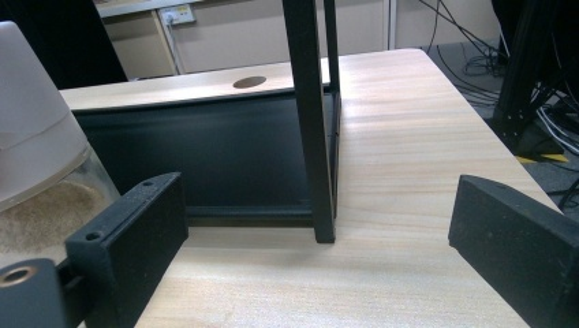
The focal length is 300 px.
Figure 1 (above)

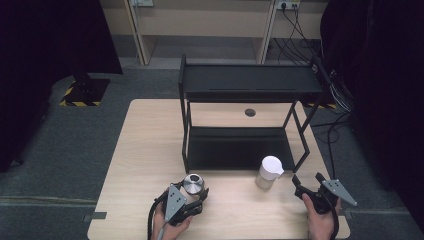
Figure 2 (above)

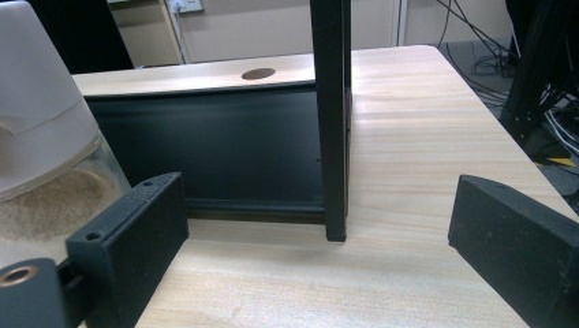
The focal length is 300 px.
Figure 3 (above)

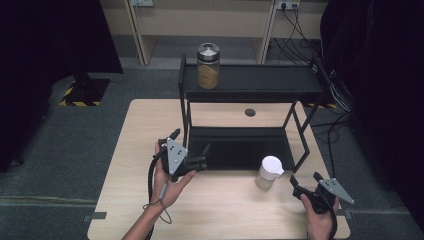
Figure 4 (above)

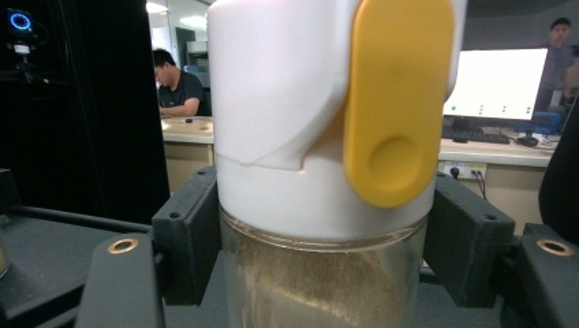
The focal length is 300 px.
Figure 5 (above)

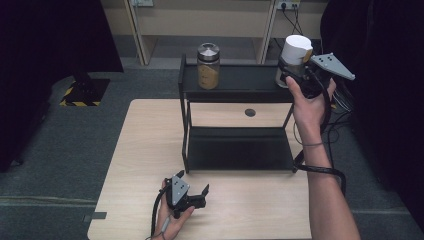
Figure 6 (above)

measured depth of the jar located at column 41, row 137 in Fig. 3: 67 millimeters
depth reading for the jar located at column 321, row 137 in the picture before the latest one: 58 millimeters
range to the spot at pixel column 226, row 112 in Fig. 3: 200 millimeters
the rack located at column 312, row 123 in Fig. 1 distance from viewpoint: 83 millimeters
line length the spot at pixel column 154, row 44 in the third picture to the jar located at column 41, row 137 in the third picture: 1263 millimeters
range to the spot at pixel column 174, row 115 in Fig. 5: 2242 millimeters
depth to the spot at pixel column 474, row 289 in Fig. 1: 89 millimeters
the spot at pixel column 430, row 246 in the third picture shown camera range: 103 millimeters
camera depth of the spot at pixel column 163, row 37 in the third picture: 1127 millimeters
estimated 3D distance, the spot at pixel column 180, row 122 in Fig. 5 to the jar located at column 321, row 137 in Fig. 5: 2092 millimeters
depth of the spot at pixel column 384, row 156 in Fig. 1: 153 millimeters
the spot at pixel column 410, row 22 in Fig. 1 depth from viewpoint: 1013 millimeters
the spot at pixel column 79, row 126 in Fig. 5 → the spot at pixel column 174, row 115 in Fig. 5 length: 1056 millimeters
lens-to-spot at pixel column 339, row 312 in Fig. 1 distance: 89 millimeters
